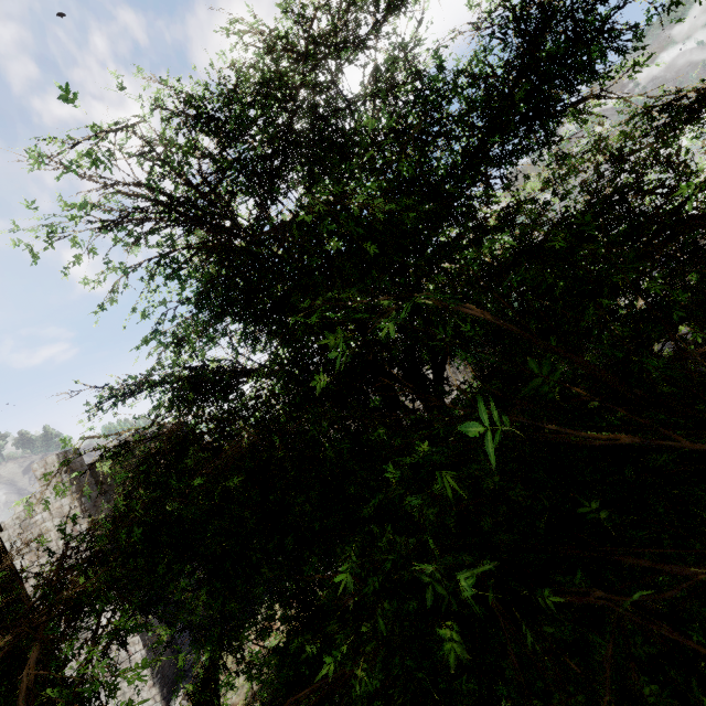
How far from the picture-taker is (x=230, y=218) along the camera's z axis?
263 centimetres

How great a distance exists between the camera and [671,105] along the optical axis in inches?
195

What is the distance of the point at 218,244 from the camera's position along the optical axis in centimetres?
286

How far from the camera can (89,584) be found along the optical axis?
235 centimetres

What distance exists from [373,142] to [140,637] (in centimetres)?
2161

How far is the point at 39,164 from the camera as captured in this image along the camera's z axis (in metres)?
1.38

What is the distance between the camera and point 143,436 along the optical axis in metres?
4.49

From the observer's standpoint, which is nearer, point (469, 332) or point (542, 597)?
point (542, 597)

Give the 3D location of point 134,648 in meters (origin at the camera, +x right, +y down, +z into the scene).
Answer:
(-9.80, 13.21, 15.80)

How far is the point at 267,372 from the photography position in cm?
593

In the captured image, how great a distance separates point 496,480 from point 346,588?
1.35 metres

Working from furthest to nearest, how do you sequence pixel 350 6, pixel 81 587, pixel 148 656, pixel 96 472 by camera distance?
pixel 96 472, pixel 148 656, pixel 350 6, pixel 81 587

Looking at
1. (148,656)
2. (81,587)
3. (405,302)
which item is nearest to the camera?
(405,302)

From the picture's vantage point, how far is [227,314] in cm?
371

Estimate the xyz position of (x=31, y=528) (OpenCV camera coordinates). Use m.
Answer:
(-15.00, 8.21, 16.47)

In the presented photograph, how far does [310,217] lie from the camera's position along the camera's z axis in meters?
2.31

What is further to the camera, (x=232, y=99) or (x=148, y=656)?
(x=148, y=656)

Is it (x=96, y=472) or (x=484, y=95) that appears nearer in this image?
(x=484, y=95)

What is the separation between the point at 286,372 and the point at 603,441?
4690 millimetres

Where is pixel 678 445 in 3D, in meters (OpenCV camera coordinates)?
(0.86, 0.24, 0.93)

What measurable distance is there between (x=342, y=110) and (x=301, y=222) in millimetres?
1902

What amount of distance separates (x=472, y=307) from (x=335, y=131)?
166 inches

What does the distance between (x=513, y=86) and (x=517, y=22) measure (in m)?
0.85
